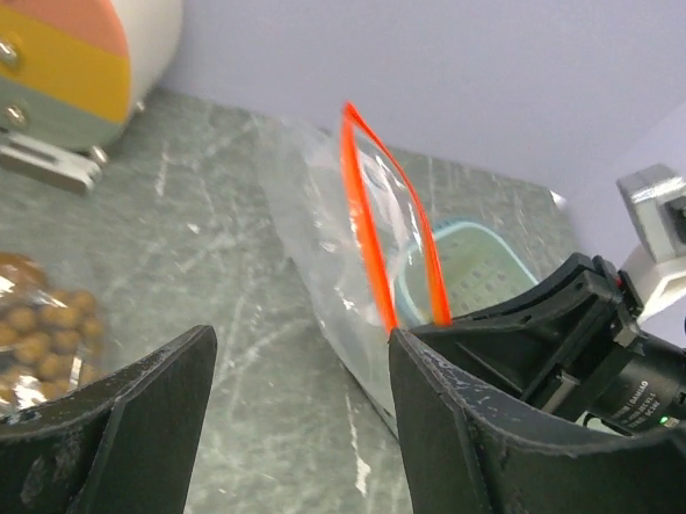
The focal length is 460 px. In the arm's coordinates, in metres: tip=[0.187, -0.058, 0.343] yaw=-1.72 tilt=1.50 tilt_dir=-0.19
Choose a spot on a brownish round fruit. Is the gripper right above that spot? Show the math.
Brownish round fruit: at (20, 269)
Where the gripper would land: (163, 504)
Offset right in the image ≈ -0.163 m
Offset up in the image ≈ 0.157 m
Image right, in the arm's axes = (cos(yaw), sin(yaw)) = (cos(-1.72), sin(-1.72)) = (-0.149, -0.989)
Image up, in the arm's axes = (-sin(yaw), cos(yaw)) = (0.989, -0.149)
Move = offset right * image right + offset up * image up = -0.163 * (-0.149, -0.989) + 0.157 * (0.989, -0.149) = (0.180, 0.138) m
New position = tip + move = (0.187, -0.058) + (0.180, 0.138) = (0.367, 0.080) m
Distance to move = sqrt(0.180^2 + 0.138^2) = 0.227 m
Lined up (within 0.02 m)? 0.227 >= 0.02, so no
